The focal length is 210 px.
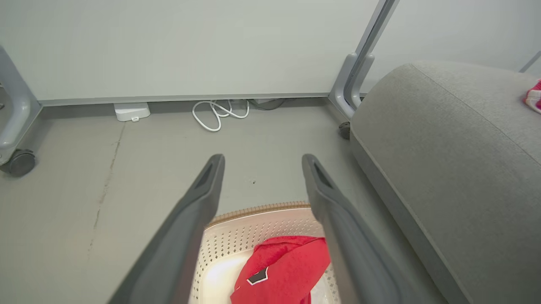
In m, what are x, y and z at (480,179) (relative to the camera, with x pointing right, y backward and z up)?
(0.334, -0.312, -0.056)

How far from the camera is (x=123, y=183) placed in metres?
0.488

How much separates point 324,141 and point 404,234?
356mm

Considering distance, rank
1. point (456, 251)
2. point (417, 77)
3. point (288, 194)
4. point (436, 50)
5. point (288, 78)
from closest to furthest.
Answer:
point (456, 251) → point (417, 77) → point (288, 194) → point (288, 78) → point (436, 50)

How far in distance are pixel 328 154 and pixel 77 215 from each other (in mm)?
667

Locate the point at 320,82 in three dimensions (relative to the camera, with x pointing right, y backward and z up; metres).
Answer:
(0.184, -0.753, 0.230)

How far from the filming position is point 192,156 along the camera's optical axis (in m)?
0.578

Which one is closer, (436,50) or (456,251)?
(456,251)

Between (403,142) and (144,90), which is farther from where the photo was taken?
(144,90)

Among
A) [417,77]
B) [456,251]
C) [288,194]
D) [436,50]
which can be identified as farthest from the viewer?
[436,50]

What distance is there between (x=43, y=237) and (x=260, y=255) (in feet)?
1.410

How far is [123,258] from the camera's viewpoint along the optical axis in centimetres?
38.5

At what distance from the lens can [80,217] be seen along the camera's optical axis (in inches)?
16.47

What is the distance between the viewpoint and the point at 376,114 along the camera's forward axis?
0.509 metres

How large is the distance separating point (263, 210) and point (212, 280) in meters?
0.180

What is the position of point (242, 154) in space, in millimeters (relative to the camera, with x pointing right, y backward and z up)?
(-80, -615, -29)

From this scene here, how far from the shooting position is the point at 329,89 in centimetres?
79.8

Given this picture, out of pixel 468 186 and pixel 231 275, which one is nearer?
pixel 468 186

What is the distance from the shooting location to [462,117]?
349 mm

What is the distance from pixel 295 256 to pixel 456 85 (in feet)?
1.443

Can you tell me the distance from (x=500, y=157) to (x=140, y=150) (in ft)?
2.463

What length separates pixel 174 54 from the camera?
0.537 m

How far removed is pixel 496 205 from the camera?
0.292 metres
